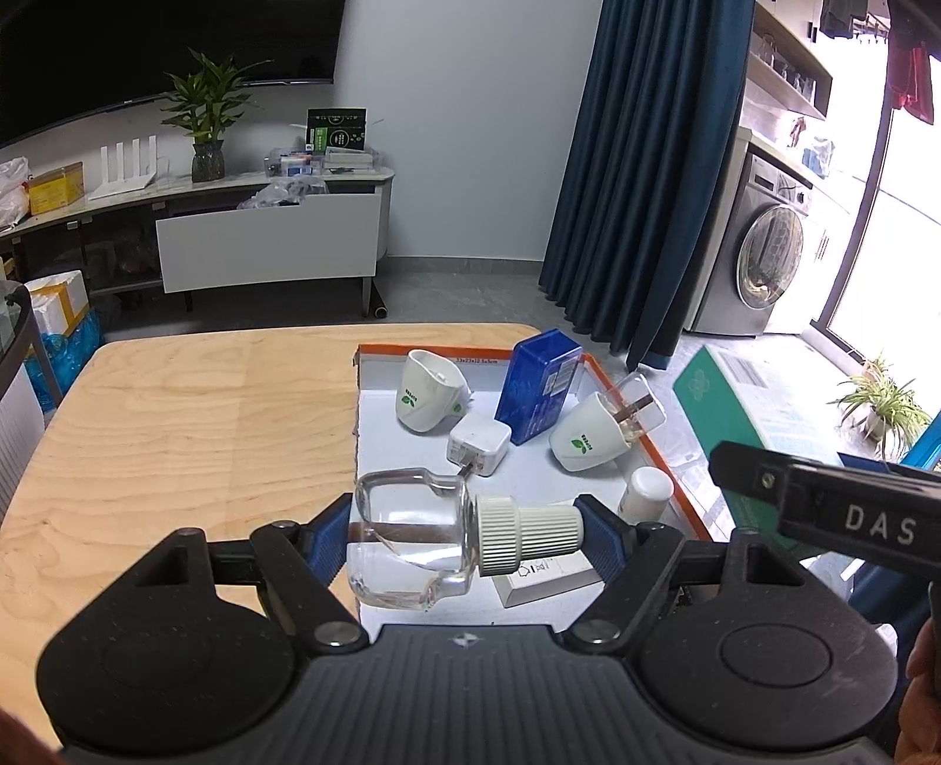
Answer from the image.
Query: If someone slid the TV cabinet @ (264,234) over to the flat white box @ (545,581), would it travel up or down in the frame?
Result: Down.
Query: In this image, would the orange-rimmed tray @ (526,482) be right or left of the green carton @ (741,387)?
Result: Left.
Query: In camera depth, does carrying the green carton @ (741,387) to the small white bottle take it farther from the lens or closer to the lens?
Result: Farther.
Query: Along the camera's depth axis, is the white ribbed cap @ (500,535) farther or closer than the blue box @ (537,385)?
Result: Closer.
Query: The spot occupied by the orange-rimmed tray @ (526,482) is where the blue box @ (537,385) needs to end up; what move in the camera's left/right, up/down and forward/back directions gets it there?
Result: 0.8 cm left, 7.8 cm down, 0.5 cm forward.
